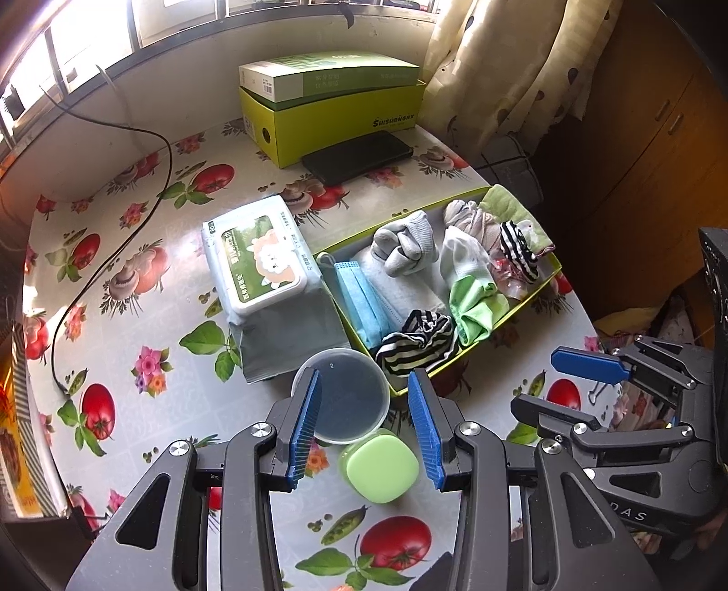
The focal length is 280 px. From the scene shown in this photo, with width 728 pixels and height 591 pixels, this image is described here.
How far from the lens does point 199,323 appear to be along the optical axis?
0.845 ft

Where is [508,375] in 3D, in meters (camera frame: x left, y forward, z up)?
(-0.160, 0.271, -0.077)

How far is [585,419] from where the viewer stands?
0.314 feet

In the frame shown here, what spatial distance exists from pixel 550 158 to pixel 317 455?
3.419ft

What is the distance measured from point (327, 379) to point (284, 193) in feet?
0.844

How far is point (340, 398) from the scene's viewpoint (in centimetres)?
19.4

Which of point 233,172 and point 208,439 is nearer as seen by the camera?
point 208,439

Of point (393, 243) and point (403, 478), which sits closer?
point (403, 478)

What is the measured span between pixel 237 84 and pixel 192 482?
0.540 metres

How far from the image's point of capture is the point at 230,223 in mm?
237

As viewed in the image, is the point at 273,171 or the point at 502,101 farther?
the point at 502,101

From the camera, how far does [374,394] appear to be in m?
0.196

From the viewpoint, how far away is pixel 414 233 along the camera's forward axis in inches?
9.80

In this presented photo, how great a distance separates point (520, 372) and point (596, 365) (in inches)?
5.96

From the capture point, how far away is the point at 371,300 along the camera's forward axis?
250 mm

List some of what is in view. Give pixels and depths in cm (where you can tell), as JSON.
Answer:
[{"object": "green square case", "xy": [382, 468], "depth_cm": 17.1}, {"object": "curtain", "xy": [505, 68]}, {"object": "black phone", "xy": [360, 157], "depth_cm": 37.1}, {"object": "clear round tub", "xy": [341, 396]}]

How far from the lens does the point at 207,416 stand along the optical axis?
0.730ft

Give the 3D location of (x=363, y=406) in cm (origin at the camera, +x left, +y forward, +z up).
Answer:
(-0.1, 19.3, -7.3)
